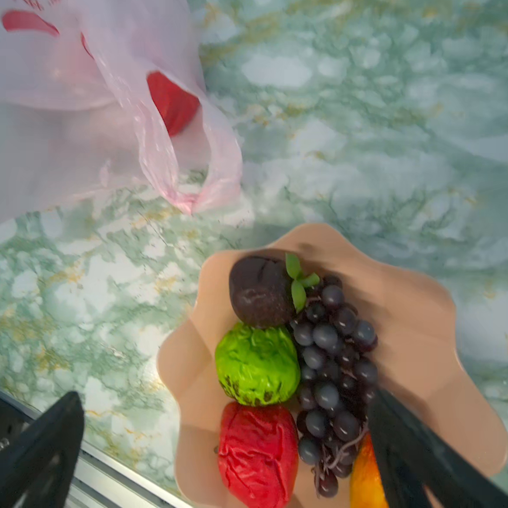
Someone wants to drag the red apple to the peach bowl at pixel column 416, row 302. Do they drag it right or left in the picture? right
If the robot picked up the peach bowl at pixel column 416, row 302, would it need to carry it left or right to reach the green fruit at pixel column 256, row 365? left
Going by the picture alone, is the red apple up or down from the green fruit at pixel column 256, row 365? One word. down
